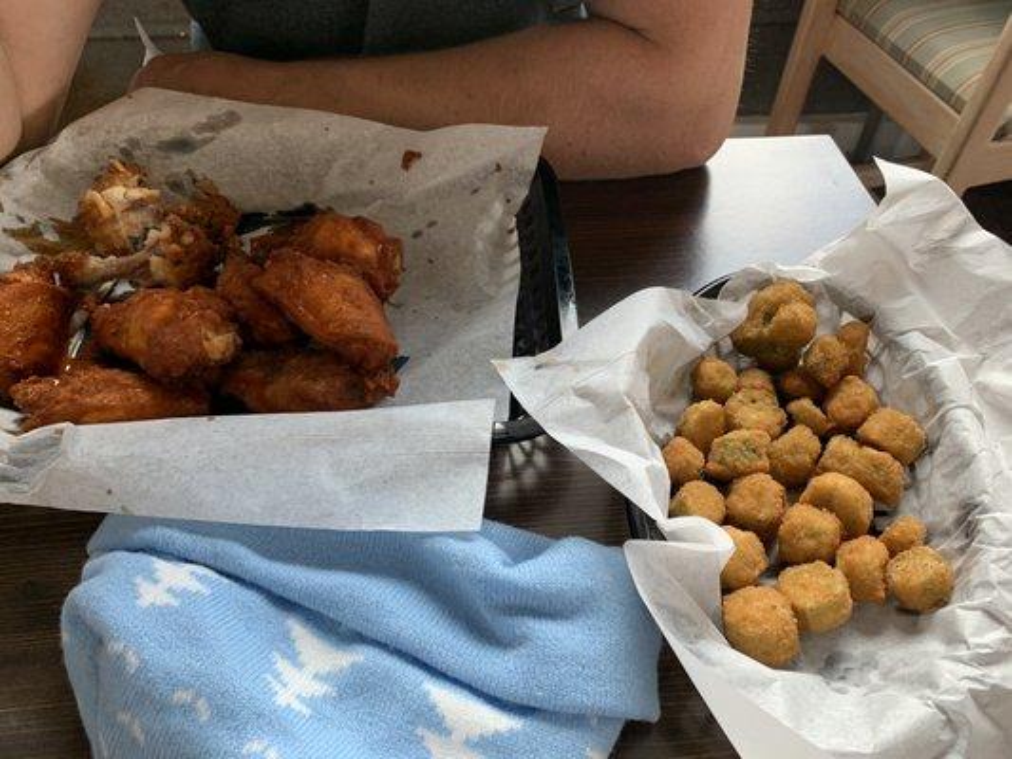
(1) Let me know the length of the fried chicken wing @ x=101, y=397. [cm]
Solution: 8.6 centimetres.
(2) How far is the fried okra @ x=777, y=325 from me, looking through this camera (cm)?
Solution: 64.1 centimetres.
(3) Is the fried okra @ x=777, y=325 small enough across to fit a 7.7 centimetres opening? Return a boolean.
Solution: True
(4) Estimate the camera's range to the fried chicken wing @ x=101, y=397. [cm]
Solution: 61.1 centimetres.
